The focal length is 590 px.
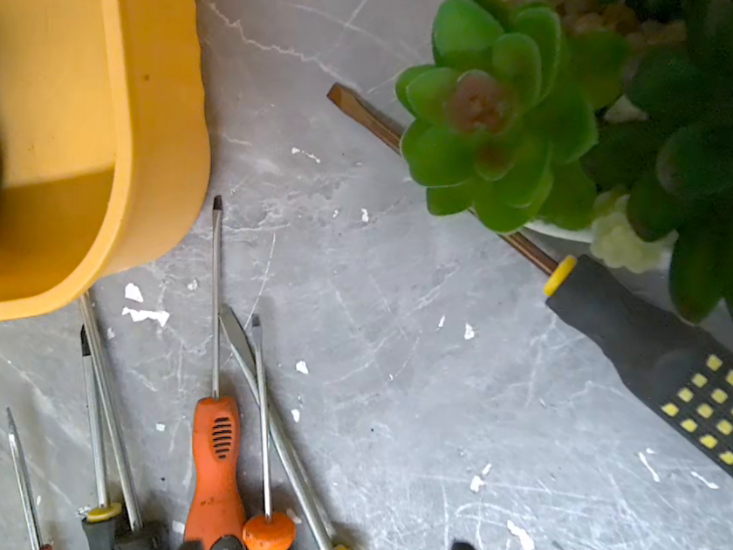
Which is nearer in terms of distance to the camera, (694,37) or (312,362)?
(694,37)

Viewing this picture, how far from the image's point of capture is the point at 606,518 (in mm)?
208

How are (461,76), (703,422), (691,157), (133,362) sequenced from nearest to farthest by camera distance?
(691,157)
(461,76)
(703,422)
(133,362)

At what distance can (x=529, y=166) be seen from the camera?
0.451 feet

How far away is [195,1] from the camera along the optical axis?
0.738ft

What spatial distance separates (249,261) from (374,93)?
78 mm

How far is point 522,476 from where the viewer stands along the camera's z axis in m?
0.214

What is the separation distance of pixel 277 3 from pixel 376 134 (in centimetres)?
6.3

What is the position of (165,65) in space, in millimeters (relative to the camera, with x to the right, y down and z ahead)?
(-68, -66, 188)

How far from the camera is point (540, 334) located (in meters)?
0.207

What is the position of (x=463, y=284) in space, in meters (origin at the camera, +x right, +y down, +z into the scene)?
(0.033, 0.002, 0.211)

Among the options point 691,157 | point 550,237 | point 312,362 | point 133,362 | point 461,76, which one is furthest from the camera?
point 133,362

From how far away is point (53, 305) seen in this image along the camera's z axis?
0.179 m

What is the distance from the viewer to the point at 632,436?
20.3cm

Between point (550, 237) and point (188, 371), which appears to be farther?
point (188, 371)

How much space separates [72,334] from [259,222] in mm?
107

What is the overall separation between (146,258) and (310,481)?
10.3 centimetres

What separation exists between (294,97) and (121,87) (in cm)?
7.2

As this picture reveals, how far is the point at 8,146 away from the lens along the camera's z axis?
0.255 m

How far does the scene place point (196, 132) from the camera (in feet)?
0.691

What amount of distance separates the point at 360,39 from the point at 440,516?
0.164 metres

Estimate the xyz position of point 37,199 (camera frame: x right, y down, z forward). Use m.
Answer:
(-0.152, -0.032, 0.253)

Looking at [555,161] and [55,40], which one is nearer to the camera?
[555,161]
